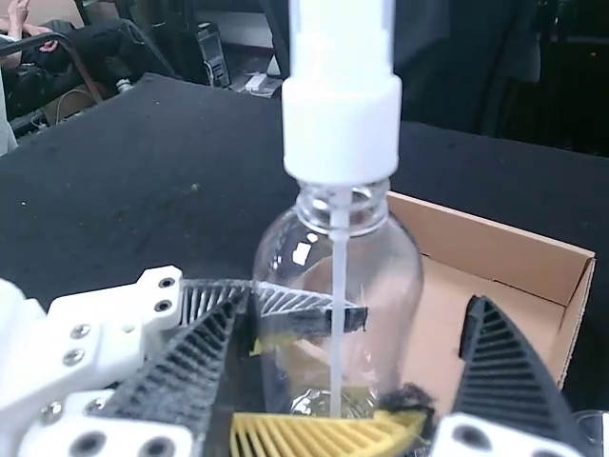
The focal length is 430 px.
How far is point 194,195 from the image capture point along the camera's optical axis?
427 mm

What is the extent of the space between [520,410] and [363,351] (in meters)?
0.038

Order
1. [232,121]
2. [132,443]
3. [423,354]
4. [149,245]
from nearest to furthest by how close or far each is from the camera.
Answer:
[132,443] < [423,354] < [149,245] < [232,121]

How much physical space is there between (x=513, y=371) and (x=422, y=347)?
0.192 meters

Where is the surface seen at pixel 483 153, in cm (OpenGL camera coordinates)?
(17.4, 6.6, -40.9)

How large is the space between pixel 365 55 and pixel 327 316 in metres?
0.059

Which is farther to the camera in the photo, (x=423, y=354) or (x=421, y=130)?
(x=421, y=130)

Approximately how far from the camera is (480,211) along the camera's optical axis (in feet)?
1.168

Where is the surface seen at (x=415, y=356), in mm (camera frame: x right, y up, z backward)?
(73, -83, -271)

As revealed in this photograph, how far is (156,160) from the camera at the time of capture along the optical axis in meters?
0.484

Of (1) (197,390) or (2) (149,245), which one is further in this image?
(2) (149,245)

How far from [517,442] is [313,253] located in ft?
0.176

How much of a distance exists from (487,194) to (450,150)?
69mm

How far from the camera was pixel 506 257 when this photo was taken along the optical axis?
0.969 ft

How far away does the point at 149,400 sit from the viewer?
81mm

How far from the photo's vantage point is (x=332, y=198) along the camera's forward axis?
0.093 metres

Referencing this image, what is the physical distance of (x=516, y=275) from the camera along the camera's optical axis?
29.6cm

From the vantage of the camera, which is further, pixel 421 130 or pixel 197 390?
pixel 421 130

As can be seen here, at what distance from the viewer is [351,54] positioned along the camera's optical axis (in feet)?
0.258

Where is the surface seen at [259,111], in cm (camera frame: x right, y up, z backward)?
(-4.8, 13.7, -53.0)

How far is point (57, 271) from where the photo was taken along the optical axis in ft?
1.237

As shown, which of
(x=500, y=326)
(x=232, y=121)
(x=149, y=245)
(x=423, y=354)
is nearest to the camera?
(x=500, y=326)
